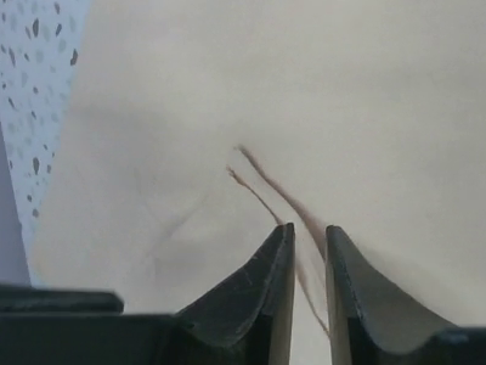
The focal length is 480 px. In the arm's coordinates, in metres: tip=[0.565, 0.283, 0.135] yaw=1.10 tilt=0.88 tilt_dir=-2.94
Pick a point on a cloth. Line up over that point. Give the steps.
Cloth: pixel (410, 63)
Spot straight below the gripper: (456, 169)
Gap right in the picture: about -0.027 m
Gap up in the picture: about 0.053 m
Picture right, in the arm's axes = (cos(yaw), sin(yaw)) = (cos(1.10), sin(1.10)) = (0.454, 0.891)
Picture up, in the arm's axes = (-sin(yaw), cos(yaw)) = (-0.891, 0.454)
Move = gap right * picture right + gap up * picture up = -0.027 * (0.454, 0.891) + 0.053 * (-0.891, 0.454) = (-0.059, 0.000) m
Goal = tip + move = (0.565, 0.283) + (-0.059, 0.000) = (0.506, 0.283) m
Distance to move = sqrt((-0.059)^2 + 0.000^2) = 0.059 m
Lined up before the move (within 0.02 m)? 0.059 >= 0.02, so no
